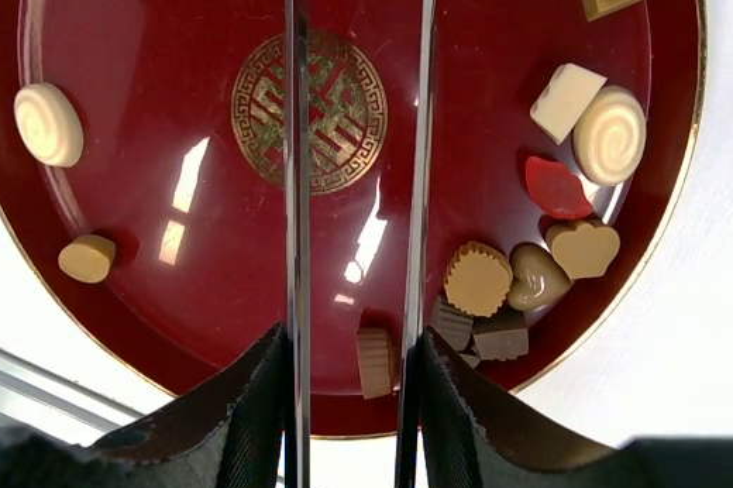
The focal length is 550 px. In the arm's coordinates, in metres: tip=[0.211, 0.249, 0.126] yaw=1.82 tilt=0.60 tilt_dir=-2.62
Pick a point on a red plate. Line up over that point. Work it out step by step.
Red plate: pixel (155, 27)
Going straight down, the gripper lands at: (399, 239)
Offset right in the picture ≈ -0.109 m
Offset up in the picture ≈ 0.091 m
Picture right, in the arm's axes = (cos(yaw), sin(yaw)) = (cos(1.82), sin(1.82)) = (-0.247, 0.969)
Picture up, in the arm's axes = (-sin(yaw), cos(yaw)) = (-0.969, -0.247)
Move = offset right × picture right + offset up × picture up = -0.109 × (-0.247, 0.969) + 0.091 × (-0.969, -0.247) = (-0.061, -0.128) m
Goal = tip + move = (0.211, 0.249) + (-0.061, -0.128) = (0.150, 0.121) m
Distance to move = √((-0.061)² + (-0.128)²) = 0.142 m
Lined up before the move (within 0.02 m)? 0.142 ≥ 0.02, so no
